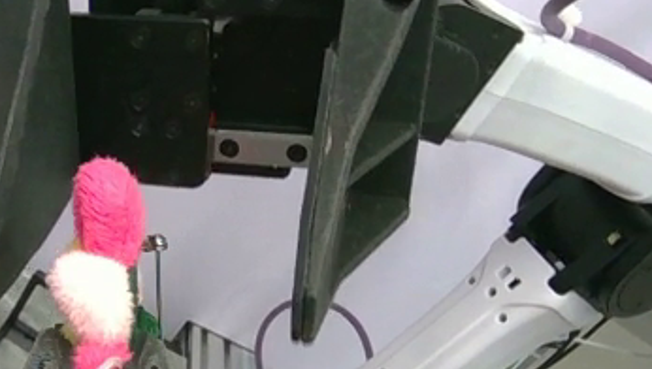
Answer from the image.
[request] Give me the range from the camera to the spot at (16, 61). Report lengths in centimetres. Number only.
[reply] 18.5
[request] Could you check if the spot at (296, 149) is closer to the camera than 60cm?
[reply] Yes
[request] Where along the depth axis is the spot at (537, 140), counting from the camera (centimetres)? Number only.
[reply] 41.9
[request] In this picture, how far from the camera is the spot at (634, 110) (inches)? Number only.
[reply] 17.4
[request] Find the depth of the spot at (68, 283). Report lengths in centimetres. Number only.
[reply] 12.7
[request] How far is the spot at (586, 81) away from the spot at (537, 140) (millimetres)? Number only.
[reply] 33
